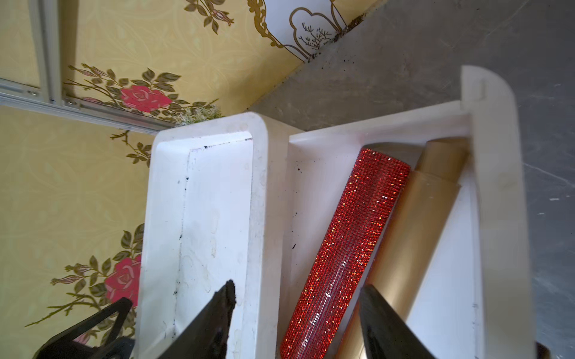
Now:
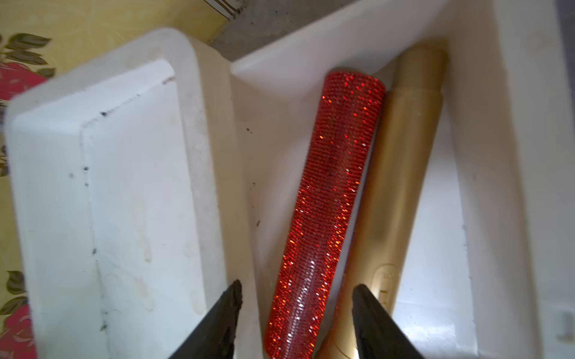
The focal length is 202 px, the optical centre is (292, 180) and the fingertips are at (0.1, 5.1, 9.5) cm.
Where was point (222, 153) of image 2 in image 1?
[270, 197]
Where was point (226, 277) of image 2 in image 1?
[260, 287]
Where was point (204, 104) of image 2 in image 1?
[267, 167]
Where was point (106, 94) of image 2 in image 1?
[210, 139]
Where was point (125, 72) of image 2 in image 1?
[224, 133]
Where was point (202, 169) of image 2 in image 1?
[258, 208]
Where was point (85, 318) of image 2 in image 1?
[166, 282]
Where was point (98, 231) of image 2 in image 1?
[186, 223]
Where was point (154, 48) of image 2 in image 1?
[243, 123]
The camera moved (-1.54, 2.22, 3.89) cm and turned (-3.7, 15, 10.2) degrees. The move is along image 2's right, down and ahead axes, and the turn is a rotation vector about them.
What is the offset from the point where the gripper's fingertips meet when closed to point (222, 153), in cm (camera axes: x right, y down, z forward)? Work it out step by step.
Same point in image 1: (270, 197)
Lens distortion: small, but non-square pixels can throw off triangulation
Depth by eye ≈ 10.1 cm
Right of the camera = (x - centre x) · depth / focal length = (222 - 292) · 10.1 / 202 = -3.5 cm
Down from the camera = (y - centre y) · depth / focal length = (153 - 180) · 10.1 / 202 = -1.3 cm
Offset = (right, down, depth) - fingertips = (-3.5, -1.3, 10.1) - (0.1, 5.1, 9.5) = (-3.6, -6.4, 0.6) cm
Is that point where the fingertips would close? no
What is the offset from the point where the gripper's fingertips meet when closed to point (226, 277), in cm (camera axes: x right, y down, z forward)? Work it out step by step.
Same point in image 1: (260, 287)
Lens distortion: small
Corrected for the turn = (260, 287) rotated by (3.7, -15, -10.2) degrees = (224, 286)
Parallax in y = 286 - 277 = 9 px, too small to triangulate
Depth by eye ≈ 9.5 cm
Right of the camera ≈ -3.1 cm
Down from the camera ≈ 4.3 cm
Offset = (right, down, depth) - fingertips = (-3.1, 4.3, 9.5) - (0.1, 5.1, 9.5) = (-3.2, -0.8, 0.0) cm
Is that point where the fingertips would close? maybe
